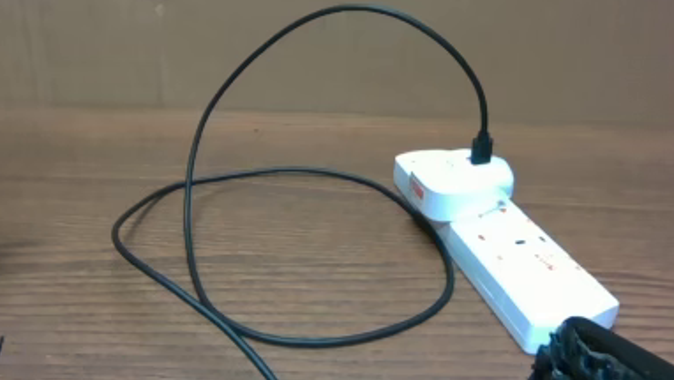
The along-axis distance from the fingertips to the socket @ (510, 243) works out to 9.3 inches.
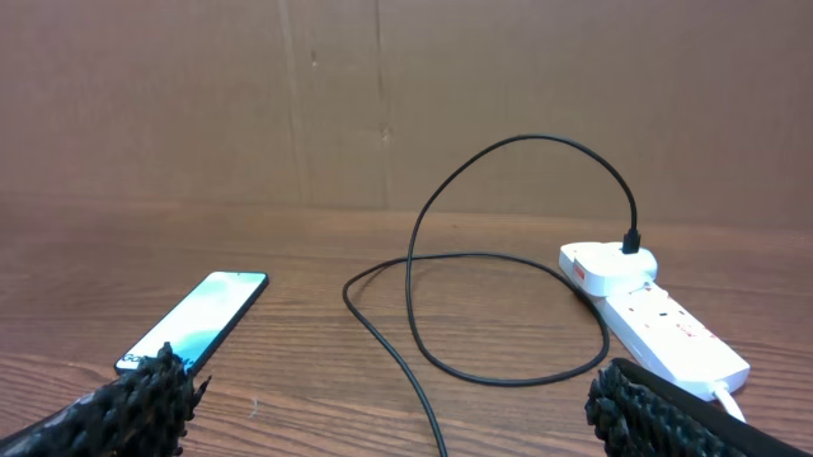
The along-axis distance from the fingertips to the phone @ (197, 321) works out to 10.0 inches.
